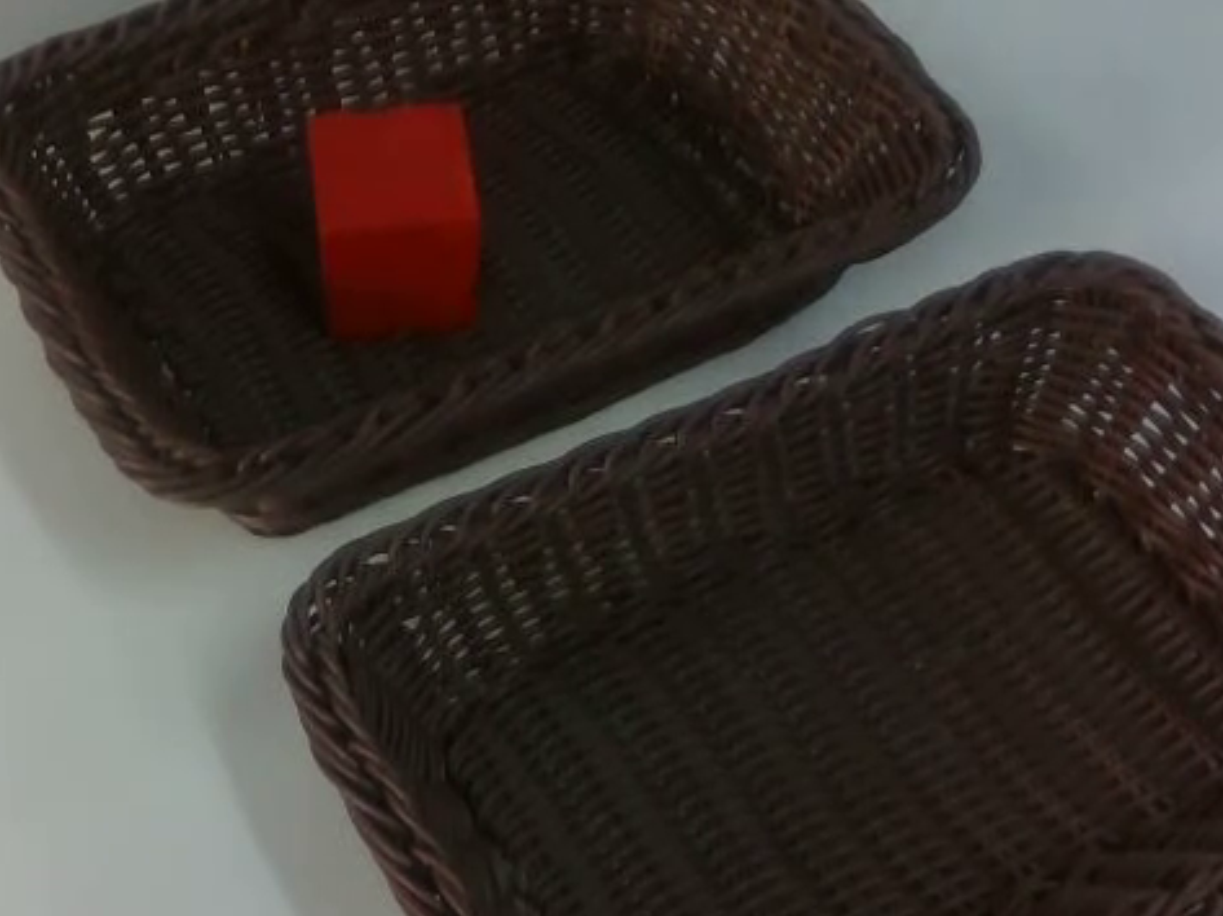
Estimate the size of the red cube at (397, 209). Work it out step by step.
True size ~ 6.7 cm
Edges: (387, 110), (410, 328)
Size in pixels = sqrt((410 - 387)**2 + (328 - 110)**2) = 219 px
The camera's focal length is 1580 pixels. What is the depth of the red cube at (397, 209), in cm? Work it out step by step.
Distance = focal length * true size / size in pixels = 1580 * 6.7 / 219 = 48.3 cm
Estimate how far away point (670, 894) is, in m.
0.433
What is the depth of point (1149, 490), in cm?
48.9
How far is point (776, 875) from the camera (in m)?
0.437
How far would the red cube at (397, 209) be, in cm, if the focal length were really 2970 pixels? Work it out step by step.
Distance = focal length * true size / size in pixels = 2970 * 6.7 / 219 = 90.9 cm
